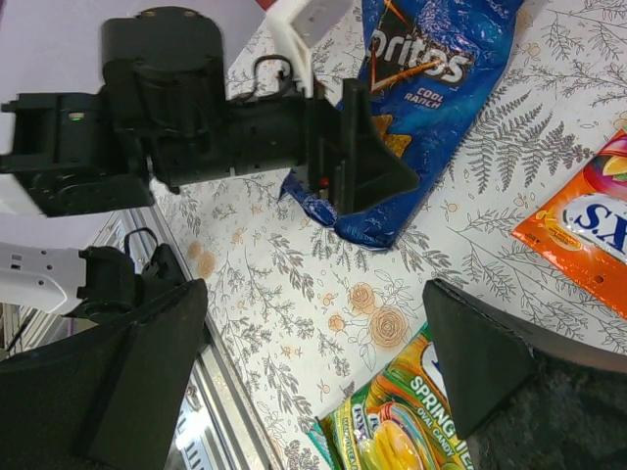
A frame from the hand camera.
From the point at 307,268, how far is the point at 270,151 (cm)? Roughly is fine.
18cm.
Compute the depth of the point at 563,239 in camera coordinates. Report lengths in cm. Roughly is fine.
29cm.
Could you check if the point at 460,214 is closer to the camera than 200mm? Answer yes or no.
No.
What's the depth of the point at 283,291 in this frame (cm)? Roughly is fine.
45cm.
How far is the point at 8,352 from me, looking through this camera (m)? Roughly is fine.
0.89m.
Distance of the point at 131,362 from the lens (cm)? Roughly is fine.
9cm.
